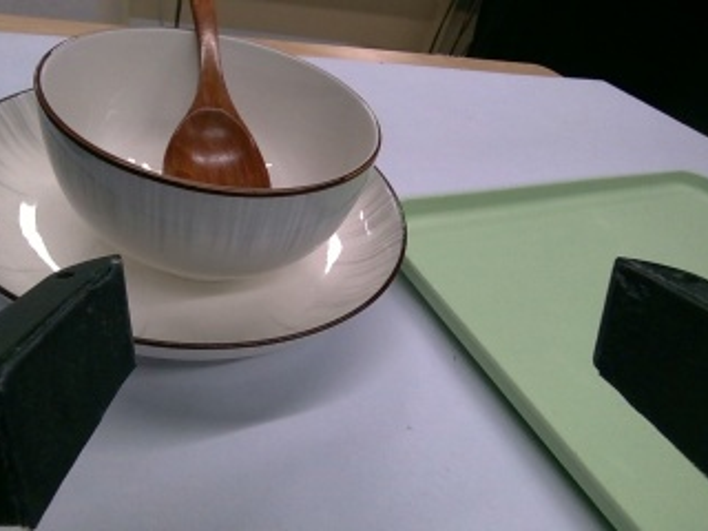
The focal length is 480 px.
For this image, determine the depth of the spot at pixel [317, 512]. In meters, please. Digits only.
0.144
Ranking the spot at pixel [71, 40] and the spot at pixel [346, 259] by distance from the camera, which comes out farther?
spot at pixel [346, 259]
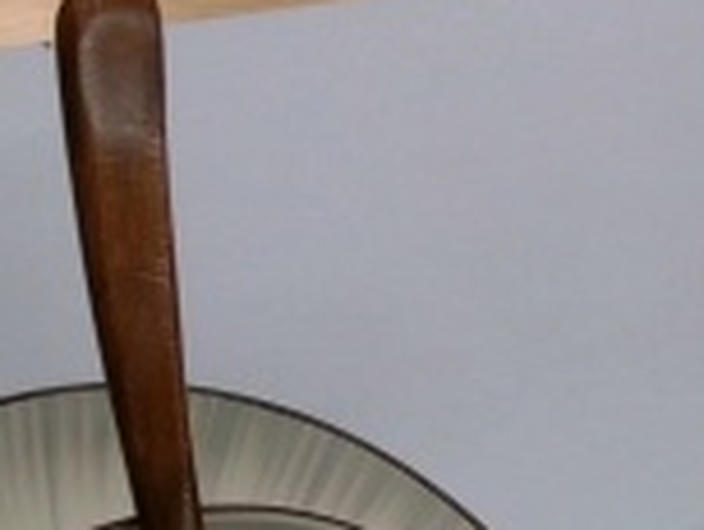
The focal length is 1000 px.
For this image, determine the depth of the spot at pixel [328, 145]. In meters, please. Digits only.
0.316
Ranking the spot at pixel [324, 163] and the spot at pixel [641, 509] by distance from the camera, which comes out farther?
spot at pixel [324, 163]
